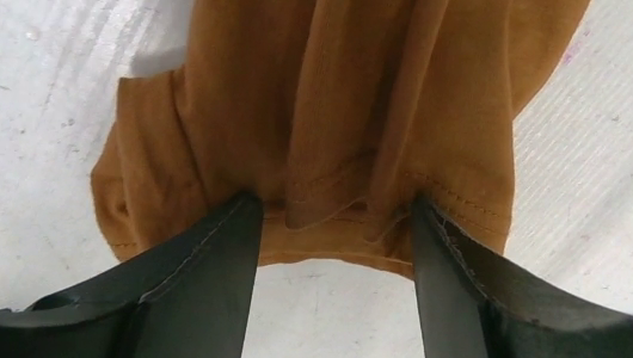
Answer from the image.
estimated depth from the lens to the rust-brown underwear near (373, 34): 11.9 cm
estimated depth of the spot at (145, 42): 13.5 cm
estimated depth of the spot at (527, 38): 12.4 cm
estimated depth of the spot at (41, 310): 7.2 cm
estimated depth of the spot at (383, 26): 11.8 cm
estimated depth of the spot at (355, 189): 13.7 cm
